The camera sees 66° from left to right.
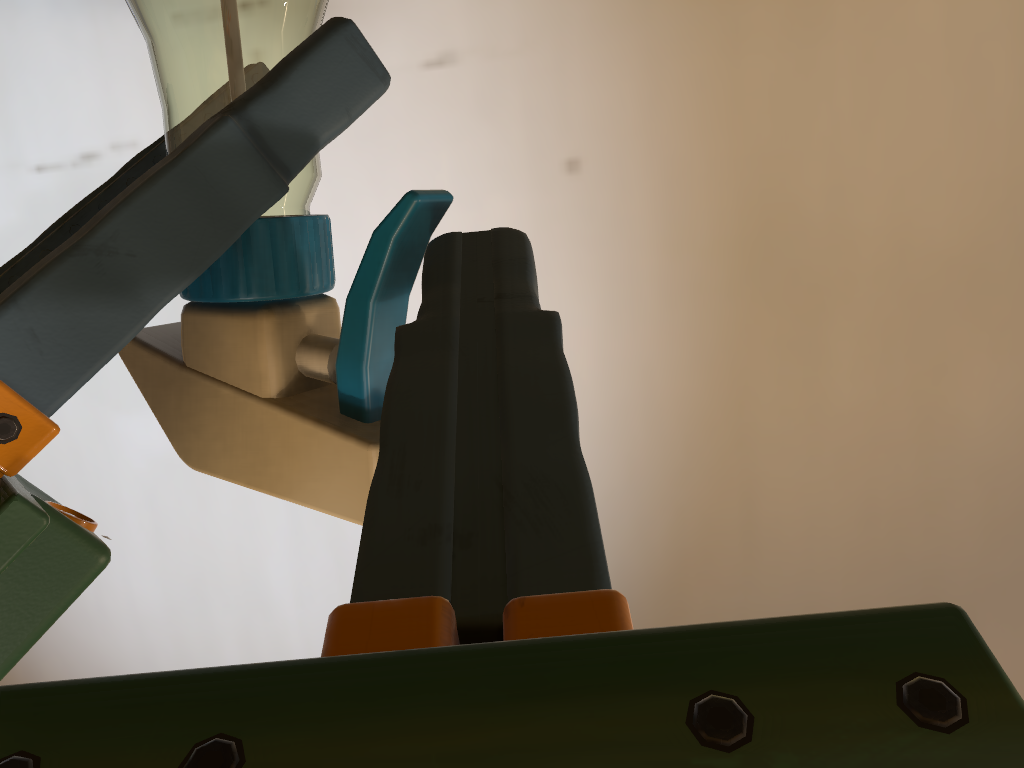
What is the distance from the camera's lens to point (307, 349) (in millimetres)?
178

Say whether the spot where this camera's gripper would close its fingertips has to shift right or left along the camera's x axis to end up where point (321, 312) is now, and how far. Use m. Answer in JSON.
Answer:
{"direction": "left", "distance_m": 0.039}

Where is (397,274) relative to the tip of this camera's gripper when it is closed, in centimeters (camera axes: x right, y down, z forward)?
(-1.7, 0.2, -0.4)

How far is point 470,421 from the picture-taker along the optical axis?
4.20 inches

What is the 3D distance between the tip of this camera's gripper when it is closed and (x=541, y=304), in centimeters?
24.6

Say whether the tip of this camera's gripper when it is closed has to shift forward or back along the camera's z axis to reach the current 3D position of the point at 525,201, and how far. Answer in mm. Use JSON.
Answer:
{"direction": "forward", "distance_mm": 234}

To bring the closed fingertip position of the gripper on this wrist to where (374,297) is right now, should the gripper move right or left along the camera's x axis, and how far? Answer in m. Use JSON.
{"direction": "left", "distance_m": 0.022}

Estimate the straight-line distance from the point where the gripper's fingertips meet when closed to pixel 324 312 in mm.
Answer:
43

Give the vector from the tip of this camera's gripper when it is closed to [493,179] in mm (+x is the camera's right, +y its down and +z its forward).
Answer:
(-3, -80, 235)

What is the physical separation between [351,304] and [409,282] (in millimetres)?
13

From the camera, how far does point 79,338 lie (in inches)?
5.25

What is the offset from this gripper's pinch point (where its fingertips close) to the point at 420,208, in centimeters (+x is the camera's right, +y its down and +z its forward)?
(-1.1, -0.9, -1.4)

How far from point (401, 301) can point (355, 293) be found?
0.035 ft

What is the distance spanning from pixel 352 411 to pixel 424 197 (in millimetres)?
50

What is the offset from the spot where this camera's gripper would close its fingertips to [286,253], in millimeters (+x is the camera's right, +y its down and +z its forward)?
(-43, -4, 7)

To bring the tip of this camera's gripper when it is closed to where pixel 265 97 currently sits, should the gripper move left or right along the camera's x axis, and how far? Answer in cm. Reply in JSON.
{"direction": "left", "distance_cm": 4.2}

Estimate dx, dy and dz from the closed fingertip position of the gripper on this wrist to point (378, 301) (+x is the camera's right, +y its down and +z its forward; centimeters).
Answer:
(-2.1, 0.8, -0.3)

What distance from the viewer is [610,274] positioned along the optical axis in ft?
1.312

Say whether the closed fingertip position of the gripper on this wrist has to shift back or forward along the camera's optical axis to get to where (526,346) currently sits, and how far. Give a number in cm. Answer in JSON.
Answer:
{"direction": "back", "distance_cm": 4.6}

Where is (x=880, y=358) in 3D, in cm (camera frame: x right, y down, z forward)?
(18.0, -1.2, 38.3)
